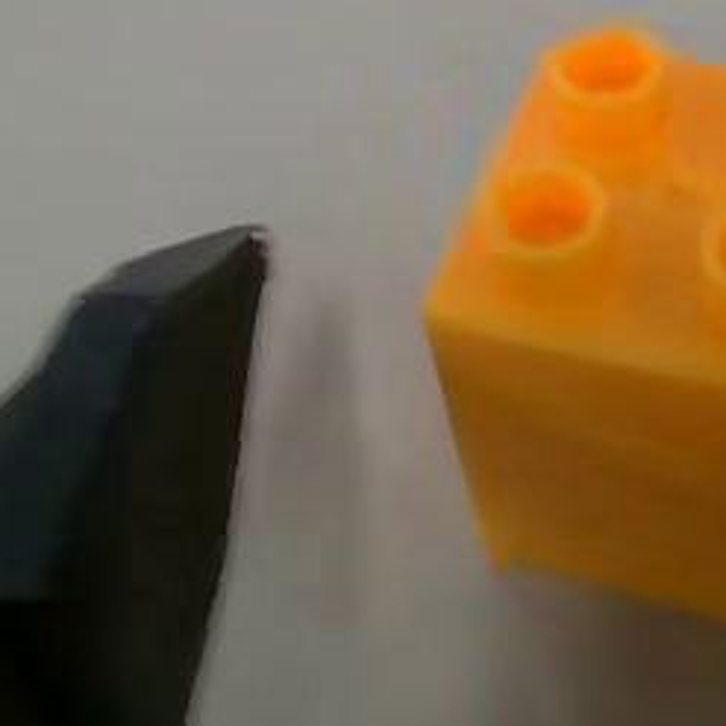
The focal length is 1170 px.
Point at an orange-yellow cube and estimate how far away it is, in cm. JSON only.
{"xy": [656, 301], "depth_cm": 8.5}
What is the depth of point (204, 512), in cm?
8.6
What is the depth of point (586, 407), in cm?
8.8
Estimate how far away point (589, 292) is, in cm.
8.6
